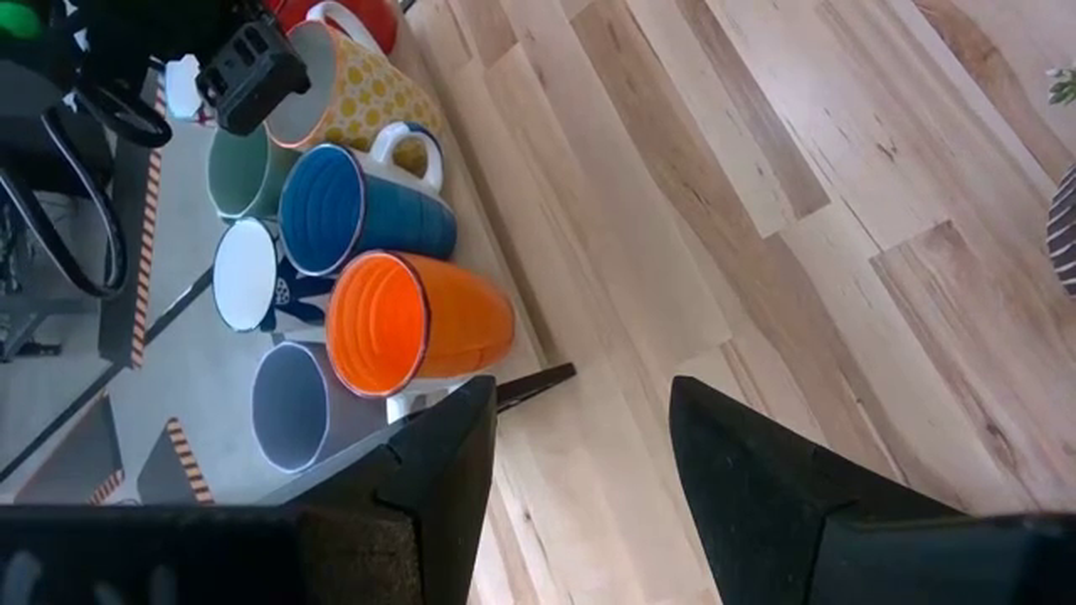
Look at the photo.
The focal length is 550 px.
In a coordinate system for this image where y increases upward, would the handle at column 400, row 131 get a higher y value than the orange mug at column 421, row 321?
yes
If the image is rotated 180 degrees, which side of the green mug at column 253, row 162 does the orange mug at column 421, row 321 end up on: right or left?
left
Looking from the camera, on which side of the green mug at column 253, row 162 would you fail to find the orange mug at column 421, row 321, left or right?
left
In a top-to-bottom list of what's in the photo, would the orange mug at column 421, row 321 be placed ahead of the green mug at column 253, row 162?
no
